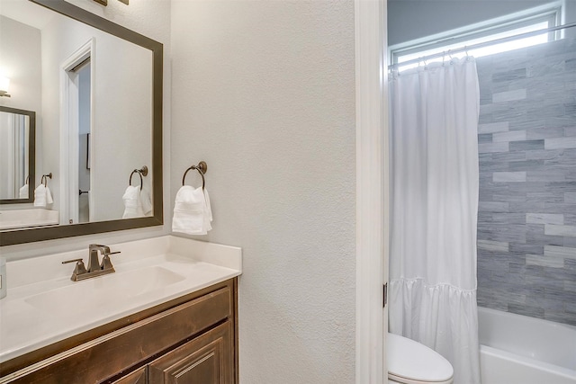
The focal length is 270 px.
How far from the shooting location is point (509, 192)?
1.93m

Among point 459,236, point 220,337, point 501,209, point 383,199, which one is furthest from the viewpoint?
point 501,209

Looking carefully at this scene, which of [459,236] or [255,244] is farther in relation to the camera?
[459,236]

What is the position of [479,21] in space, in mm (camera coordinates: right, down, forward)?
(1397, -1249, 1966)

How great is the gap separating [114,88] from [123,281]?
0.85 m

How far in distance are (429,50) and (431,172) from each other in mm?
1123

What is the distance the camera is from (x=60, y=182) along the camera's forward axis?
1076 mm

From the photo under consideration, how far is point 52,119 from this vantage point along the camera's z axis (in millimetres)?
1048

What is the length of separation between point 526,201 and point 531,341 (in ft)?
3.17

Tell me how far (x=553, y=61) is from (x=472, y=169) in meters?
0.99

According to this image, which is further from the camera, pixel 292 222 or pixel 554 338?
pixel 554 338

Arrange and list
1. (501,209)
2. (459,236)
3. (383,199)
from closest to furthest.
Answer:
(383,199), (459,236), (501,209)

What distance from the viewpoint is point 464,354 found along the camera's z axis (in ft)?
5.24

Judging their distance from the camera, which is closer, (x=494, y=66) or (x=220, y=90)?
(x=220, y=90)

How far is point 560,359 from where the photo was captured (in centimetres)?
176

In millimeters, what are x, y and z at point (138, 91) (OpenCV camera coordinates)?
(-725, -488, 1303)

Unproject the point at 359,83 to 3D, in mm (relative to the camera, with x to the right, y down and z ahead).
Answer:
(223, -340, 840)

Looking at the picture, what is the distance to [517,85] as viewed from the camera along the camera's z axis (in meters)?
1.90

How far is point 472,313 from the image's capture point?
1595 mm

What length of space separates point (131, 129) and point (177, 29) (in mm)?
588

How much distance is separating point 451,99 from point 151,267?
1966 mm

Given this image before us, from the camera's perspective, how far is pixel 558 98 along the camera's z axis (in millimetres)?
1777

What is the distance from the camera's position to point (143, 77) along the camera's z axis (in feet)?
4.34
